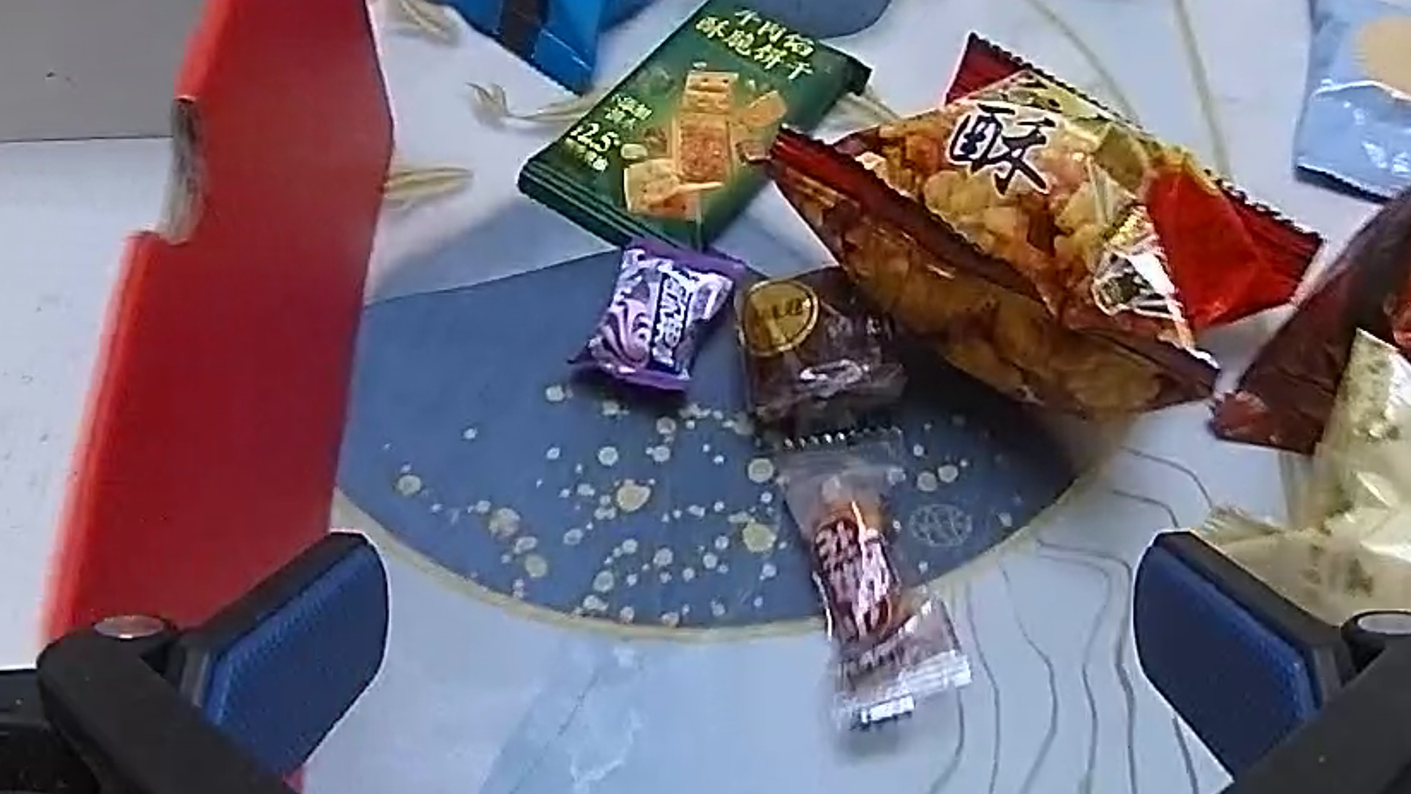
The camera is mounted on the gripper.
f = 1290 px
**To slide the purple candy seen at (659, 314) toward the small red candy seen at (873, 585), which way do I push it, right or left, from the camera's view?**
Right

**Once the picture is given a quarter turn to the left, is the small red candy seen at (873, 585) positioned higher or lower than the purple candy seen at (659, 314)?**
Higher

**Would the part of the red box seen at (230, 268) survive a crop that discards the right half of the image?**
Yes

